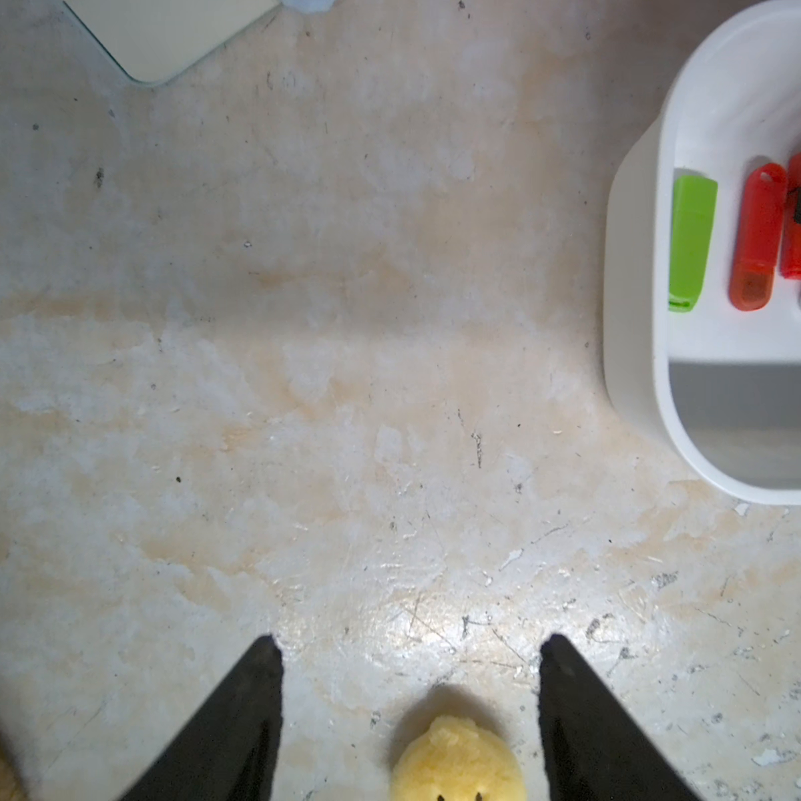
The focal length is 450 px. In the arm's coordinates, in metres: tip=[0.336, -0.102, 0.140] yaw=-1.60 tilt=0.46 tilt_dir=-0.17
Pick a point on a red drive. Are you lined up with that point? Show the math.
Red drive: pixel (766, 185)
Spot straight below the gripper: (410, 506)
Gap right in the image ≈ 0.168 m
Gap up in the image ≈ 0.144 m
Image right, in the arm's axes = (cos(yaw), sin(yaw)) = (cos(-1.60), sin(-1.60)) = (-0.029, -1.000)
Image up, in the arm's axes = (-sin(yaw), cos(yaw)) = (1.000, -0.029)
Move = gap right × image right + gap up × image up = 0.168 × (-0.029, -1.000) + 0.144 × (1.000, -0.029) = (0.139, -0.172) m
Target = tip + move = (0.336, -0.102) + (0.139, -0.172) = (0.475, -0.274) m
Length of the move = √(0.139² + (-0.172)²) = 0.221 m
Lined up (within 0.02 m)? 0.221 ≥ 0.02, so no
